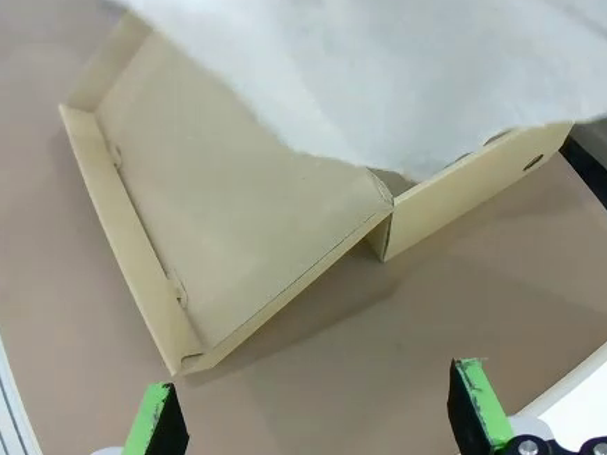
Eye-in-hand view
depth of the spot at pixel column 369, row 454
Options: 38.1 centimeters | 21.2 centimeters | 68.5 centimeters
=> 38.1 centimeters
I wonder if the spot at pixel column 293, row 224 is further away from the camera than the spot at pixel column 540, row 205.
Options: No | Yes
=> No
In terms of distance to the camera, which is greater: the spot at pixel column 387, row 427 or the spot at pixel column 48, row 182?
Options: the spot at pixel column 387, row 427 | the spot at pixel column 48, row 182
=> the spot at pixel column 48, row 182
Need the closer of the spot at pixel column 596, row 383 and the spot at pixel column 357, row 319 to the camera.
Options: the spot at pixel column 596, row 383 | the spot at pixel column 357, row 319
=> the spot at pixel column 596, row 383
